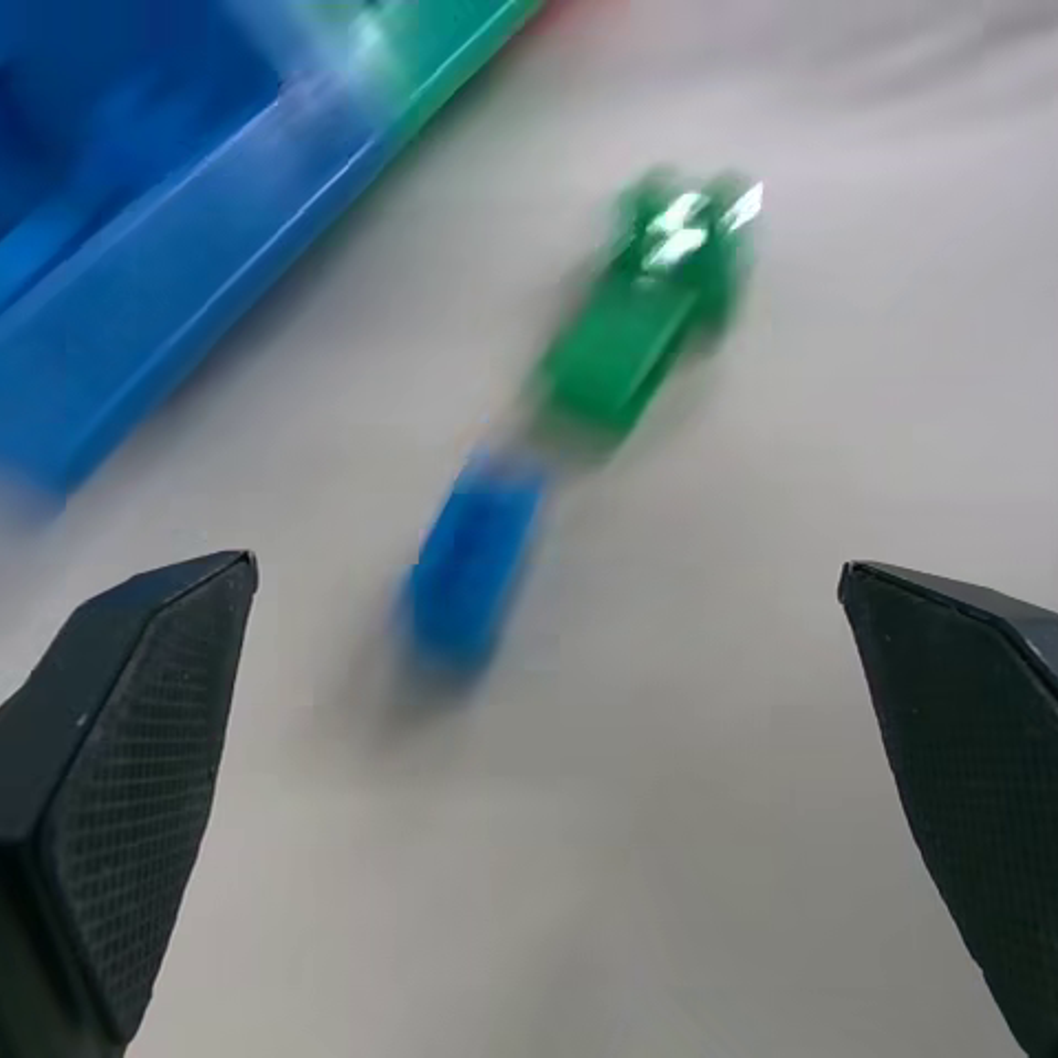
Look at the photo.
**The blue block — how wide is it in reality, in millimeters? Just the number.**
18

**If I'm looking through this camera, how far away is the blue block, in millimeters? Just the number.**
154

